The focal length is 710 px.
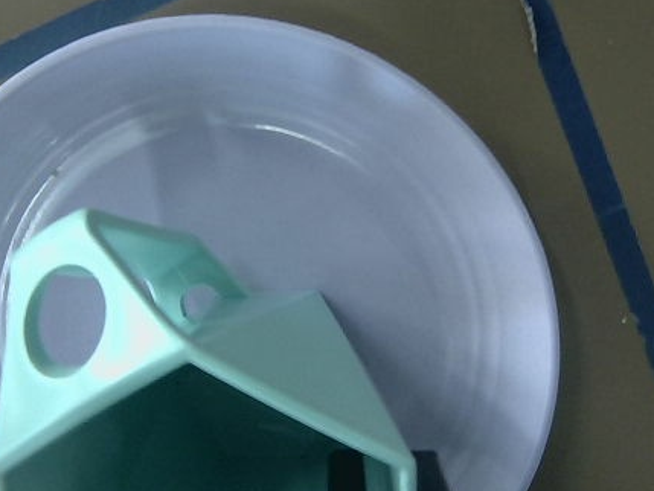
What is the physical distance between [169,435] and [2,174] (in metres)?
0.093

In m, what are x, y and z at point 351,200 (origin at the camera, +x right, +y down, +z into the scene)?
(0.008, -0.014, 0.222)

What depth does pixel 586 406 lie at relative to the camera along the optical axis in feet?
0.775

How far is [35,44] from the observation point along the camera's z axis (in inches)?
8.71

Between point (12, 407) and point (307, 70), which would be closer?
point (12, 407)

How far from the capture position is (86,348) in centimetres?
23.3

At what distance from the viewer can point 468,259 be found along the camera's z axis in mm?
217

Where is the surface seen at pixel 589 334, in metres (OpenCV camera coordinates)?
(0.086, 0.029, 0.232)

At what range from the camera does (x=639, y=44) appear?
0.215m

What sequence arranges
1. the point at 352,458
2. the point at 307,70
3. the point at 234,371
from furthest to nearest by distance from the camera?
1. the point at 307,70
2. the point at 352,458
3. the point at 234,371

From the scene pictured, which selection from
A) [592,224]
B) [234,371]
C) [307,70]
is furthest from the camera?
[592,224]

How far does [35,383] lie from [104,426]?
0.162 feet

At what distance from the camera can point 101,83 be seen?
8.08 inches

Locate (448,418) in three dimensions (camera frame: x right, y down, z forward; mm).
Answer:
(40, 56, 229)

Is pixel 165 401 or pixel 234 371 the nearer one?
pixel 234 371

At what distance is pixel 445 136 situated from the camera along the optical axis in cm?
20.2

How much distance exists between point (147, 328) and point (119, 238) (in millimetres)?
44

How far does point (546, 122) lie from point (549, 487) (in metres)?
0.123

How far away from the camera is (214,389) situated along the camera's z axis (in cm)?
23.0

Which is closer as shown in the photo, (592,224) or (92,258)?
(92,258)

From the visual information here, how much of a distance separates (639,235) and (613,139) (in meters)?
0.032

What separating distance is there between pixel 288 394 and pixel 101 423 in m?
0.068

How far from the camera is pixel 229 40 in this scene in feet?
0.651
